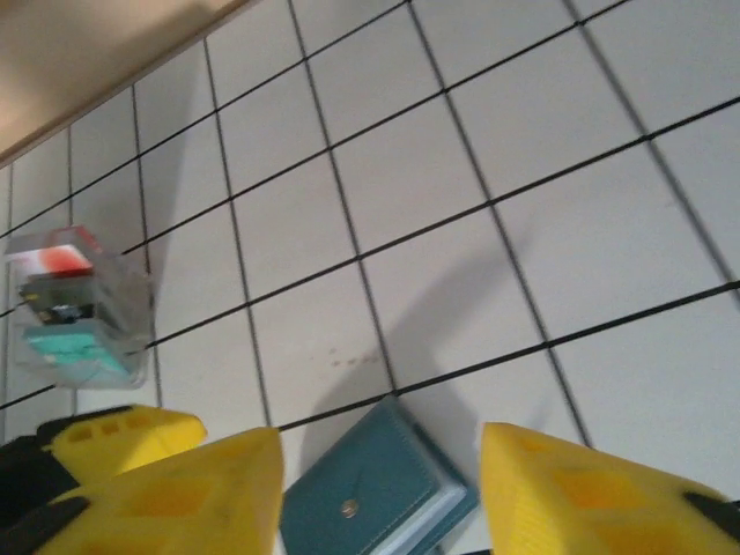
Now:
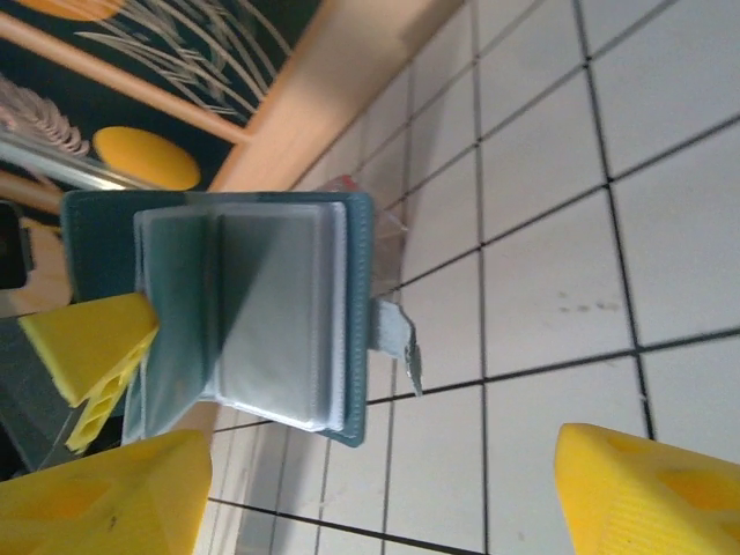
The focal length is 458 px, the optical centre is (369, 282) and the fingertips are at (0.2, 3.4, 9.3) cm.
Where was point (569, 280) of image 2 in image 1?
[337, 338]
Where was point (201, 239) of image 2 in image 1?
out of view
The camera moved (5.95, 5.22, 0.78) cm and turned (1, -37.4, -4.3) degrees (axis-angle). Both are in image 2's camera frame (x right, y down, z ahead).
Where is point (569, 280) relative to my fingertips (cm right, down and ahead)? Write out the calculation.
Match in image 1: (337, 338)
Lens distortion: small
Without the rotation = (337, 338) rotated by (-1, 37.4, 4.3) degrees = (665, 368)
Parallax in x = 665 - 569 = 96 px
Pixels from centre = 665 - 369 = 296 px
Depth = (focal length * move right - pixels from centre * move ahead) / parallax = (458 * 5.95 - 296 * 0.78) / 96 = (2725.1 - 230.88) / 96 = 2494.22 / 96 = 26.0 cm
Right of the camera = (x - centre x) * depth / focal length = (569 - 369) * 26.0 / 458 = 11.4 cm
Down from the camera = (y - centre y) * depth / focal length = (280 - 282) * 26.0 / 458 = -0.1 cm
From the fingertips = (right, down, depth) - fingertips = (11.4, -0.1, 26.0) - (0.2, 3.4, 9.3) = (11.2, -3.5, 16.7) cm
Is that point where the fingertips would close? no
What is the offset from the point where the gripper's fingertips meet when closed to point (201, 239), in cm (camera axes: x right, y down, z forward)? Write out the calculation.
Match in image 1: out of view, so can't triangulate
Estimated depth ≈ 19.6 cm
Right of the camera = (x - centre x) * depth / focal length = (201 - 369) * 19.6 / 458 = -7.2 cm
Down from the camera = (y - centre y) * depth / focal length = (239 - 282) * 19.6 / 458 = -1.8 cm
From the fingertips = (right, down, depth) - fingertips = (-7.2, -1.8, 19.6) - (0.2, 3.4, 9.3) = (-7.4, -5.2, 10.3) cm
Is that point where the fingertips would close? no
